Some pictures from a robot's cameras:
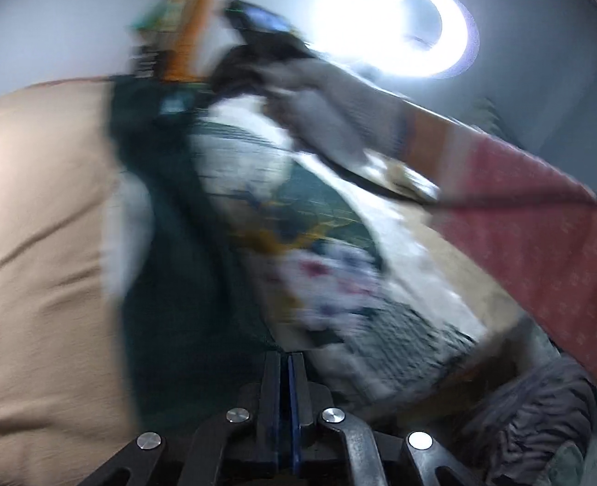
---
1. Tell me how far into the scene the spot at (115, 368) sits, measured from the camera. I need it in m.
About 0.110 m.
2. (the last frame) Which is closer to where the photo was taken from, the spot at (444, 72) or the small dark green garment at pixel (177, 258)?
The small dark green garment at pixel (177, 258).
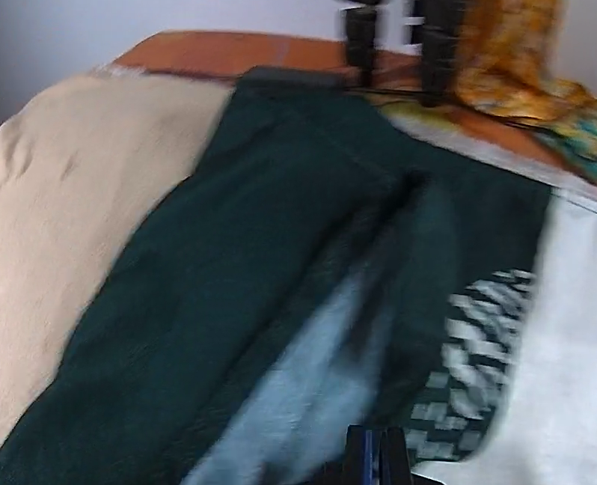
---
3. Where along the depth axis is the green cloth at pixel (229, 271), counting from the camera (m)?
About 0.166 m.
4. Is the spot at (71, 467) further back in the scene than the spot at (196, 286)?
No.
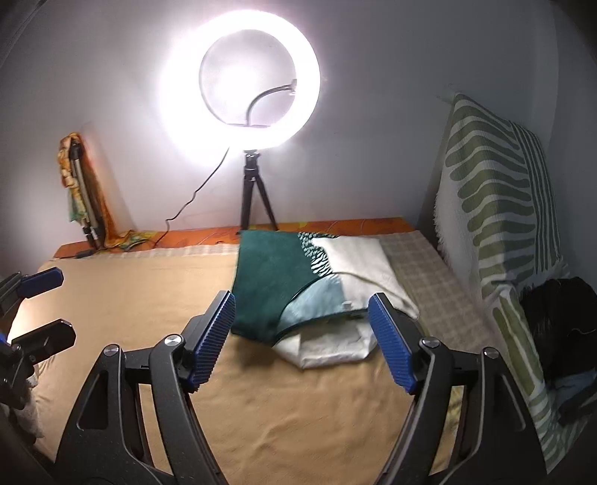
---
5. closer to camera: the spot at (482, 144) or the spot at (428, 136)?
The spot at (482, 144).
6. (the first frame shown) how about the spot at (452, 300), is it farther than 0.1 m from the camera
Yes.
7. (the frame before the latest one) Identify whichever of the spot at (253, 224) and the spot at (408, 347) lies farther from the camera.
The spot at (253, 224).
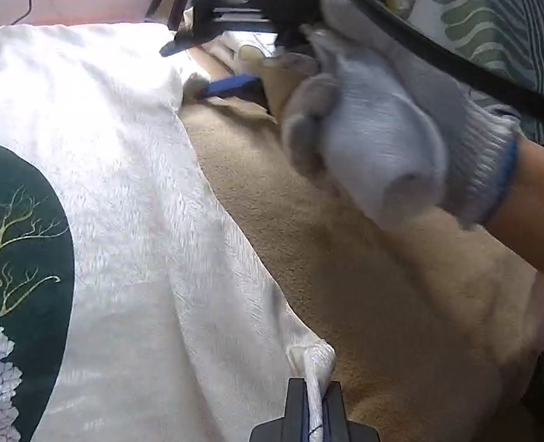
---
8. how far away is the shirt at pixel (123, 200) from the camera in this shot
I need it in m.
About 0.217 m.
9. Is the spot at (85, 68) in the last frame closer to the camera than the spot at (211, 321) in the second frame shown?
No.
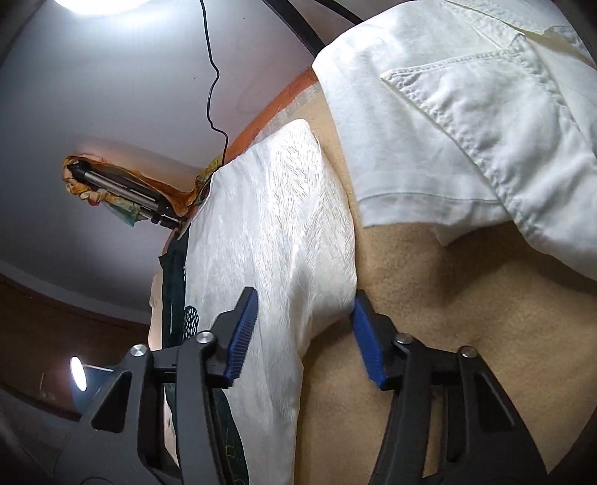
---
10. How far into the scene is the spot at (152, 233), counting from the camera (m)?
About 0.620 m.
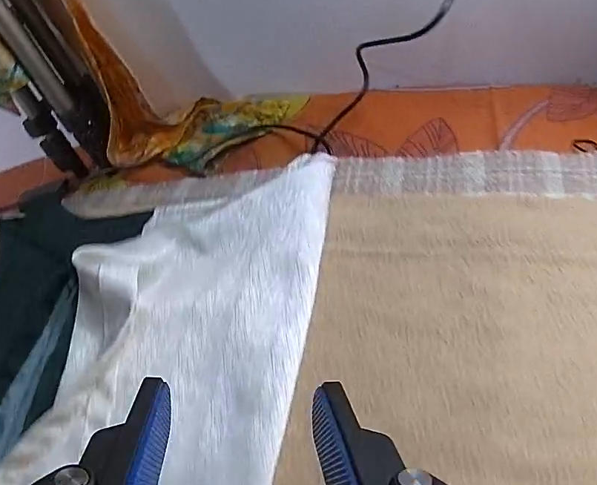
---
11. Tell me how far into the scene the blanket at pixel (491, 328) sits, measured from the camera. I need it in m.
About 0.178 m.
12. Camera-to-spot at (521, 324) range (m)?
About 0.174 m.
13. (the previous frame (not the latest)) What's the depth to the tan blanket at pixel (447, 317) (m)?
About 0.081 m.
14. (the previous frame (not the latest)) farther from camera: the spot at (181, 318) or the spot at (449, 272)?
The spot at (181, 318).
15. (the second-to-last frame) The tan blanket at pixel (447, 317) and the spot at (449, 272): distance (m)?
About 0.020 m.
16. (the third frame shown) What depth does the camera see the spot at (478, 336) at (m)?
About 0.324 m.
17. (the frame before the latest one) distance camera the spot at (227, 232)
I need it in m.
About 0.251 m.
